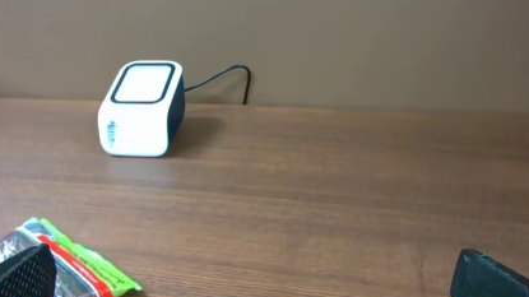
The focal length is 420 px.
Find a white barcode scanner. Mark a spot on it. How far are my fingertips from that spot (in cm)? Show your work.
Where the fingertips would meet: pixel (252, 267), depth ≈ 9.5 cm
White barcode scanner: pixel (143, 106), depth ≈ 50.1 cm
Ahead = object depth - fingertip depth = 50.1 - 9.5 = 40.6 cm
Right of the fingertips ≈ -13.3 cm
Down from the fingertips ≈ -4.6 cm
Distance = √(ahead² + right² + down²) = √(40.6² + (-13.3)² + (-4.6)²) = 43.0 cm
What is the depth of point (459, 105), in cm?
59.3
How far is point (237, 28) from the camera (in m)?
0.600
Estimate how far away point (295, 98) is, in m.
0.634
